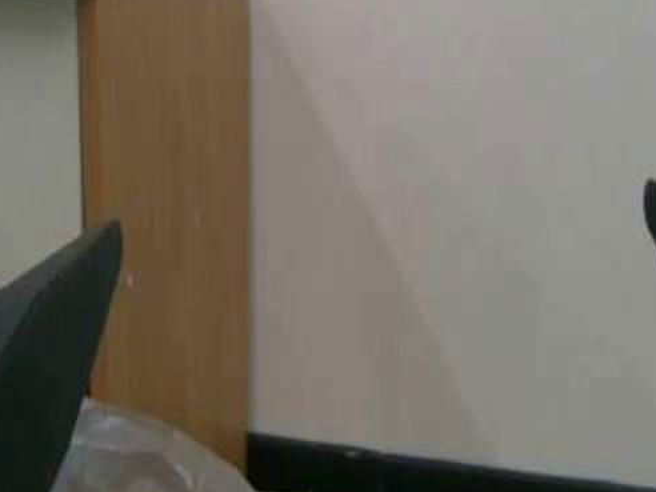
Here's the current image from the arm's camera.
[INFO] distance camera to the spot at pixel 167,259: 19 in.
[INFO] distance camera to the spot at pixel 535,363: 28 in.
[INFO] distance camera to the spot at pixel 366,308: 29 in.
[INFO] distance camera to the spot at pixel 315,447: 30 in.
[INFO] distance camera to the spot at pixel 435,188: 27 in.
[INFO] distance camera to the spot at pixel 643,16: 24 in.
